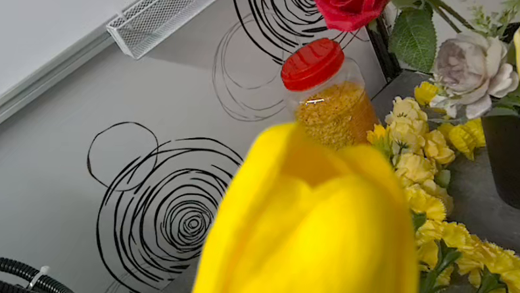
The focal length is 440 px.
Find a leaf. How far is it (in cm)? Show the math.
Position in the image: (412, 44)
Edge pixels: (413, 8), (413, 68)
Apparent size = 68 - 8 = 60 px
Physical size ≈ 4.7 cm
Distance from the camera = focal length · physical size / apparent size = 440 · 4.7 / 60 = 34.5 cm
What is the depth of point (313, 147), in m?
0.078
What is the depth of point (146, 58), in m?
0.760
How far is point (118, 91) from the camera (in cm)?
74.9
